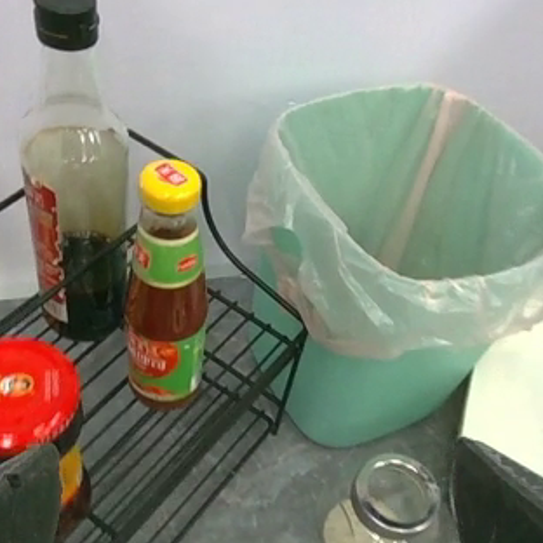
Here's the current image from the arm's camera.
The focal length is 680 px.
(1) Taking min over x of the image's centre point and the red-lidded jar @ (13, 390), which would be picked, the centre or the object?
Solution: the object
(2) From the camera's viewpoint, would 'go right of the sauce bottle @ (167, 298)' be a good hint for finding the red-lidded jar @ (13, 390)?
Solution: no
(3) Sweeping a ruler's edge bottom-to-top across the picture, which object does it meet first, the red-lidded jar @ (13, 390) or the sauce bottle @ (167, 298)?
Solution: the red-lidded jar
